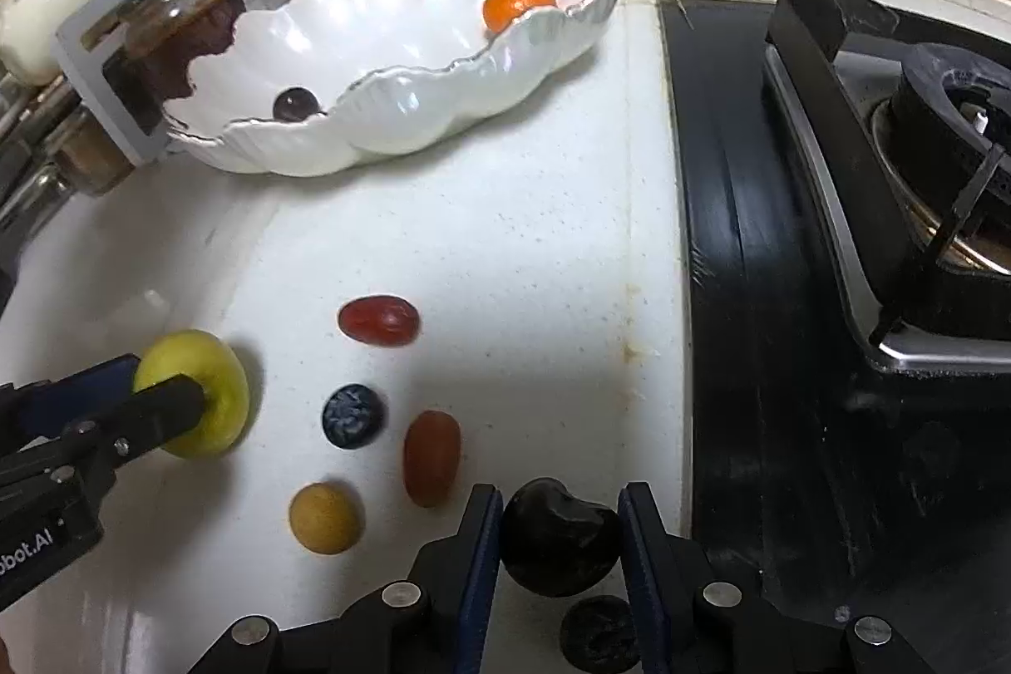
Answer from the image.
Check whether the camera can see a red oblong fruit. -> Yes
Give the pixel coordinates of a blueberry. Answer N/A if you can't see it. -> (353, 416)
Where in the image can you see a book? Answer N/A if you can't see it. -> N/A
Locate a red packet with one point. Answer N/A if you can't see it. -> N/A
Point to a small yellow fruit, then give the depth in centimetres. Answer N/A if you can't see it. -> (327, 518), 13.5 cm
